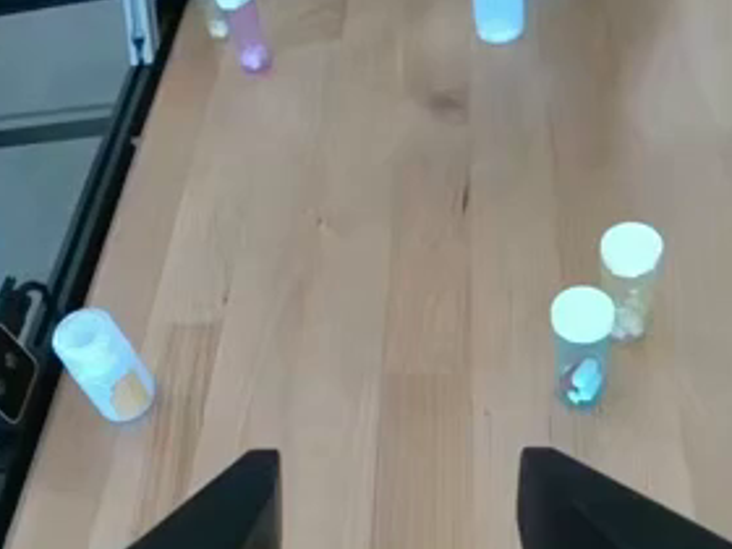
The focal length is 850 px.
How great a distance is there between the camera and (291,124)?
23.33 inches

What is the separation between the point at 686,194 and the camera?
0.48m

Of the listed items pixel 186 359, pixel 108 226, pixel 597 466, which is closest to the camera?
pixel 597 466

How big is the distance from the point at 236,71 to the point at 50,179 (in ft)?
5.02

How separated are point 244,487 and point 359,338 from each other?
0.37m

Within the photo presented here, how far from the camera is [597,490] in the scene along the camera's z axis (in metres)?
0.09

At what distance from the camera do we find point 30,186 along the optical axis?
2.02 meters

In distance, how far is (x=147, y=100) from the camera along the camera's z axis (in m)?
0.65

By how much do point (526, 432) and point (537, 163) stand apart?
0.19 metres

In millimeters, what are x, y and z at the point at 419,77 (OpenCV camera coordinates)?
(37, -136, 598)

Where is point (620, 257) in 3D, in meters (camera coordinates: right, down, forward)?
(0.115, -0.007, 0.384)

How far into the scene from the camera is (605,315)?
0.37 m

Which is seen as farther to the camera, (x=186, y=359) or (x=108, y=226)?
(x=108, y=226)

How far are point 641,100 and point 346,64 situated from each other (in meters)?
0.21

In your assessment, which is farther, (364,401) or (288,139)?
(288,139)

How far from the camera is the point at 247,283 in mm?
503

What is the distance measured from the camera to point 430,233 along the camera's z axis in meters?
0.50

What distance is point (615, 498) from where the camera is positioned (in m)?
0.09

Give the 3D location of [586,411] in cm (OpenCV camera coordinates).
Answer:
(10.6, 6.6, 40.3)

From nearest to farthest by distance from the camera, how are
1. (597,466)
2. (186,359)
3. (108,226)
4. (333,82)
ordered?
1. (597,466)
2. (186,359)
3. (108,226)
4. (333,82)

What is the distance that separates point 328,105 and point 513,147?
0.14 metres

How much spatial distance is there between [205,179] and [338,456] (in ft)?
0.79

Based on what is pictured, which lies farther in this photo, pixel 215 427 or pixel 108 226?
pixel 108 226
